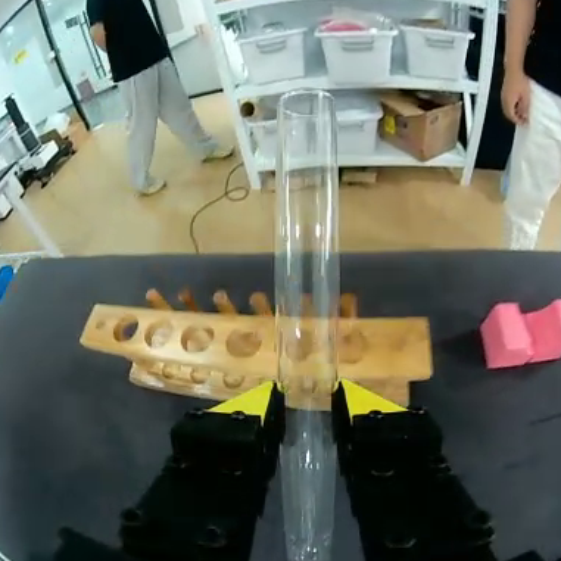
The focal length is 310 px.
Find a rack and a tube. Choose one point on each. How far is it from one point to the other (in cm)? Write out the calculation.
Rack: at (271, 9), depth ≈ 119.1 cm
Tube: at (308, 171), depth ≈ 10.8 cm
Offset across the image ≈ 135.3 cm
Depth offset = 119.1 - 10.8 = 108.3 cm
Distance = √(offset across the image² + depth offset²) = √(135.3² + 108.3²) = 173.3 cm
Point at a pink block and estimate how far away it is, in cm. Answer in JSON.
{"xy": [507, 340], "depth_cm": 20.1}
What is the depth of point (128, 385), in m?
0.244
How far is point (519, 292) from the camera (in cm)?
26.5
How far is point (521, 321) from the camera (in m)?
0.210
